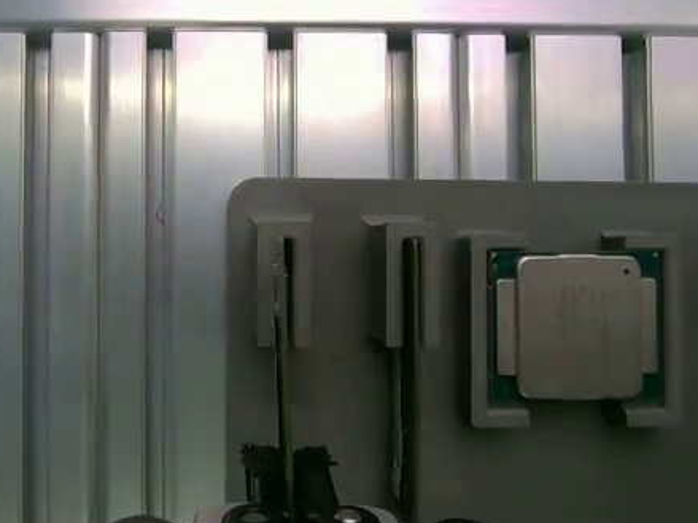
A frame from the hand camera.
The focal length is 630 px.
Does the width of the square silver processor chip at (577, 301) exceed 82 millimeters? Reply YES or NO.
NO.
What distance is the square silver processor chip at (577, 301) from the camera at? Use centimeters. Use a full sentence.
Relative to the camera, the square silver processor chip at (577, 301) sits at a depth of 18.6 centimeters.
